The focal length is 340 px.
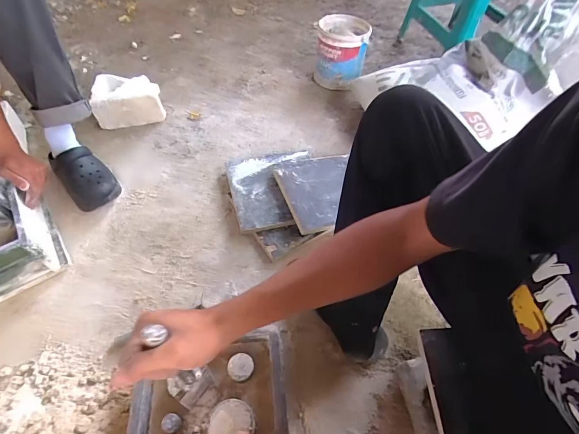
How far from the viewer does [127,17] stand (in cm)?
145.4

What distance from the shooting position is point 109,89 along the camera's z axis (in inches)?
39.54

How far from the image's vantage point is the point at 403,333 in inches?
28.36

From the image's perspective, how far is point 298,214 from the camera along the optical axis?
0.829 meters

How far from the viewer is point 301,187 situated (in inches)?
34.80

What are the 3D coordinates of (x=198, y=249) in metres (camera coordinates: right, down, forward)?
(-0.222, 0.078, 0.821)

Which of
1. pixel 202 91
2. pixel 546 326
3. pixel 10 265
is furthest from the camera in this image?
pixel 202 91

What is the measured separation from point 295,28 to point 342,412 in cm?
145.2

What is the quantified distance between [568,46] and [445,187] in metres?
0.758

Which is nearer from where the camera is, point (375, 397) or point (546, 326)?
point (546, 326)

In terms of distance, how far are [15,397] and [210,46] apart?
123.0cm

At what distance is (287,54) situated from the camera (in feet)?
4.315

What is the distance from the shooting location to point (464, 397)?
1.632 feet

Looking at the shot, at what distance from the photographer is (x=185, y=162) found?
38.43 inches

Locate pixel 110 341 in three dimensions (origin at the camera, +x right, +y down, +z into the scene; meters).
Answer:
(-0.371, 0.258, 0.699)

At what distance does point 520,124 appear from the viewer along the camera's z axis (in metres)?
0.883

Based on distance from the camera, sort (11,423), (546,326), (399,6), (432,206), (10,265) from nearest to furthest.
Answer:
(546,326) → (432,206) → (11,423) → (10,265) → (399,6)

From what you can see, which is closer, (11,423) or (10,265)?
(11,423)

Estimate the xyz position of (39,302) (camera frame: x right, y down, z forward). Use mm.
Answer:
(-535, 182, 724)

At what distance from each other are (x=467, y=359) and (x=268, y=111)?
0.899 meters

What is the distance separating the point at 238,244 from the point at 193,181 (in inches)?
9.62

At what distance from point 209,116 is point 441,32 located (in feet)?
3.848

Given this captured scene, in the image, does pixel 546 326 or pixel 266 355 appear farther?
pixel 266 355
